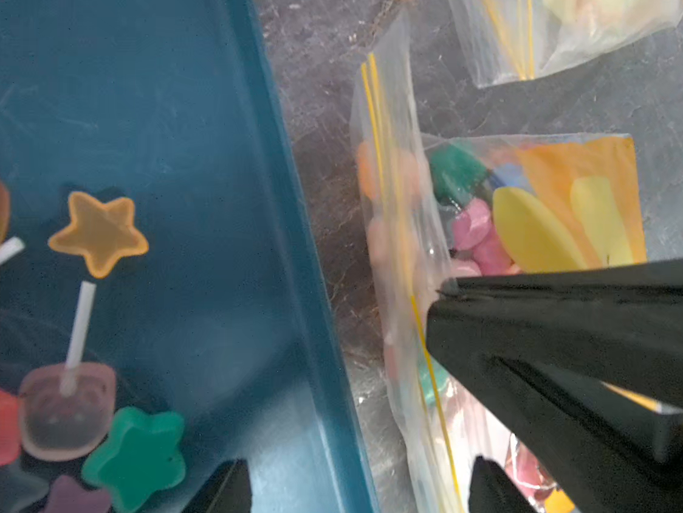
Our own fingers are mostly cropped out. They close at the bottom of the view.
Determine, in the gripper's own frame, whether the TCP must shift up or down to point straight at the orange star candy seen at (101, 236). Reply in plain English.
In gripper coordinates, pointing straight at the orange star candy seen at (101, 236) requires the gripper to move up.
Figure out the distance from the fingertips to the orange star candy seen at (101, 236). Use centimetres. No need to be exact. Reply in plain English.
The separation between the fingertips and the orange star candy seen at (101, 236) measures 10 cm.
